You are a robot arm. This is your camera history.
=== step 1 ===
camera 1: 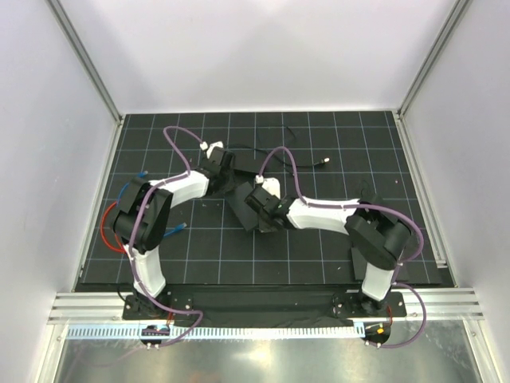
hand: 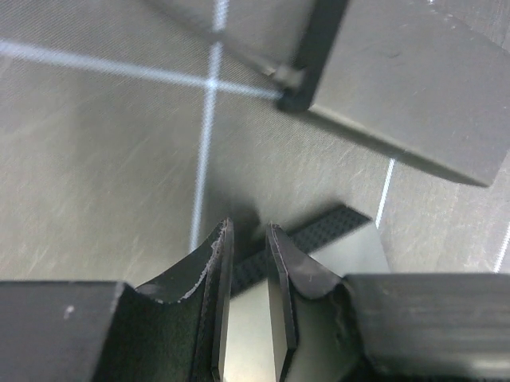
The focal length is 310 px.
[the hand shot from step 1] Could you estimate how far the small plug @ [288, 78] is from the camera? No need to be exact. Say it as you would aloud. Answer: Thirteen centimetres.
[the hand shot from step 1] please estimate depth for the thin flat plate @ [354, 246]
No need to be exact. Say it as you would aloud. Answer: Sixteen centimetres.
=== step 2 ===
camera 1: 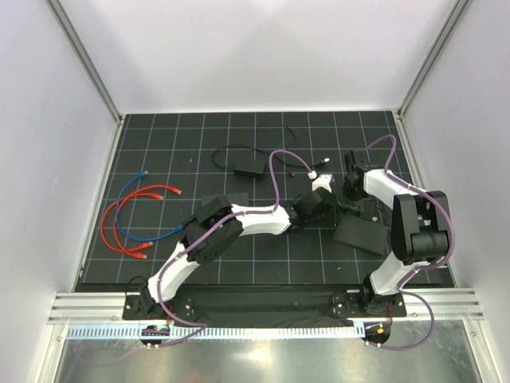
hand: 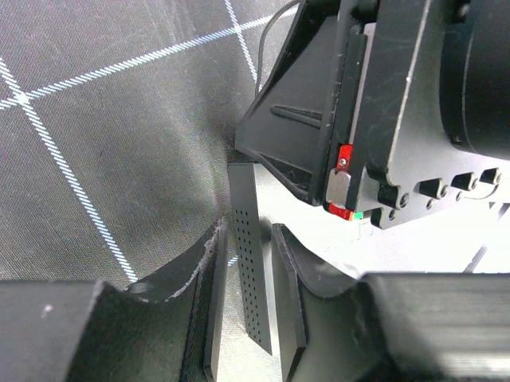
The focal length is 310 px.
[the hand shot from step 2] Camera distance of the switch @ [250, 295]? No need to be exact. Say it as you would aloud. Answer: Seventeen centimetres.
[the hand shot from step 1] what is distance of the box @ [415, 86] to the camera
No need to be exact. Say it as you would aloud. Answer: Twelve centimetres.
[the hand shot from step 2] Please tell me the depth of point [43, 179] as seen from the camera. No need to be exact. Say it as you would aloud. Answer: Twelve centimetres.
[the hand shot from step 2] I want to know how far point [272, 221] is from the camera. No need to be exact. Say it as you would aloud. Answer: Fifteen centimetres.
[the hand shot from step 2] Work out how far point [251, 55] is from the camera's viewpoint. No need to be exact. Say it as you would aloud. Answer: Seventeen centimetres.
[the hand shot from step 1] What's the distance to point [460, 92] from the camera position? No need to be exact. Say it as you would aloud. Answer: Thirteen centimetres.
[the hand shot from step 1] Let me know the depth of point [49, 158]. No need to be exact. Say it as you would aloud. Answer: Thirteen centimetres.
